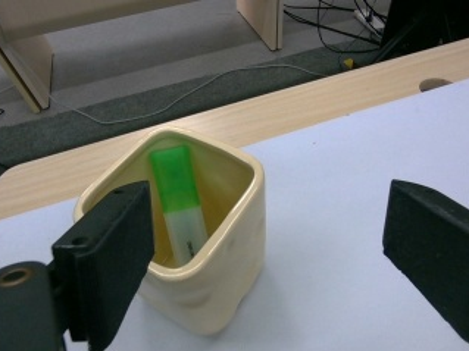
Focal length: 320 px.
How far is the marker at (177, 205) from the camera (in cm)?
19.7
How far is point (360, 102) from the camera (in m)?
0.41
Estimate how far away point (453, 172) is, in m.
0.30
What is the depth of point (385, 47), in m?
1.34
